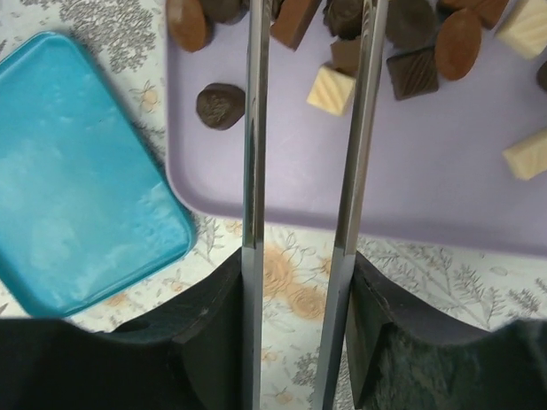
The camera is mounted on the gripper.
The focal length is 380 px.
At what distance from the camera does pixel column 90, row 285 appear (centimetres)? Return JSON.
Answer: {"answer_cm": 33.4}
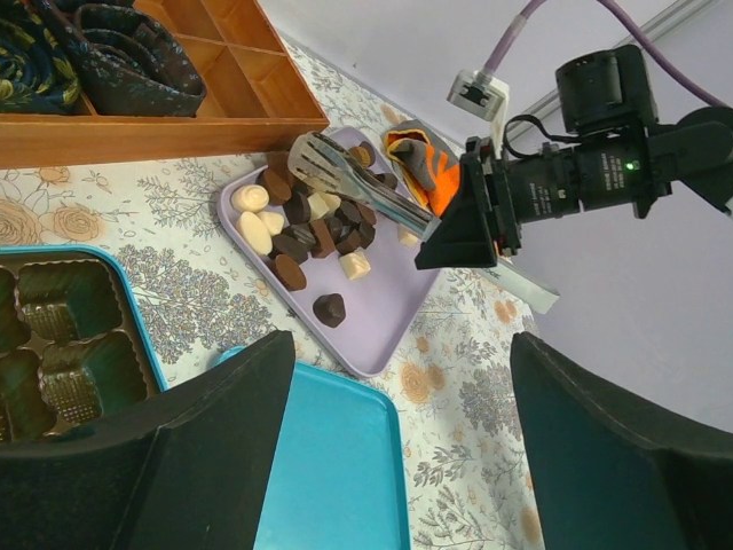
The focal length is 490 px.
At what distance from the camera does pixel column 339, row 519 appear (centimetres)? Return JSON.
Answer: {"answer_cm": 37.1}
